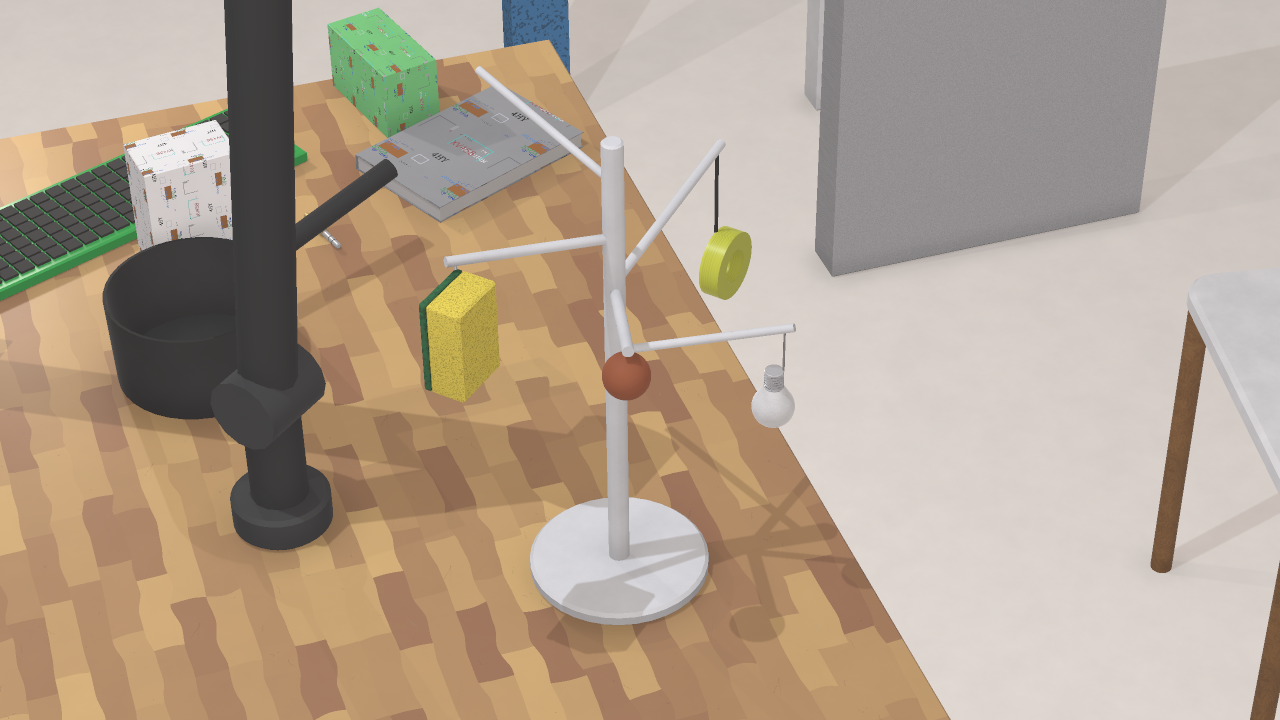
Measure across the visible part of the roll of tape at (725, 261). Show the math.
Actual span ≈ 6.2 cm
Opposite edges: (714, 296), (736, 229)
Span in the image = sqrt((736 - 714)^2 + (296 - 229)^2) = 71 px
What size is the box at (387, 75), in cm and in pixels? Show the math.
Actual span ≈ 15.5 cm
Opposite edges: (332, 22), (430, 116)
Span in the image = sqrt((430 - 332)^2 + (116 - 22)^2) = 136 px
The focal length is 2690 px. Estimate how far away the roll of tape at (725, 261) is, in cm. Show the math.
Depth = focal length * actual span / span in the image = 2690 * 6.2 / 71 = 234.9 cm
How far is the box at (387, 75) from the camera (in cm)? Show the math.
Depth = focal length * actual span / span in the image = 2690 * 15.5 / 136 = 306.6 cm
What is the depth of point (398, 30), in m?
2.975
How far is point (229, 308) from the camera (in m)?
2.691
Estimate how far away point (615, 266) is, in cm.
219.0
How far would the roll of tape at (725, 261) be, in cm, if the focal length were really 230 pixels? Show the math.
Depth = focal length * actual span / span in the image = 230 * 6.2 / 71 = 20.1 cm
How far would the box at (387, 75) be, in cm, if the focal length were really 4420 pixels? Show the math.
Depth = focal length * actual span / span in the image = 4420 * 15.5 / 136 = 503.8 cm
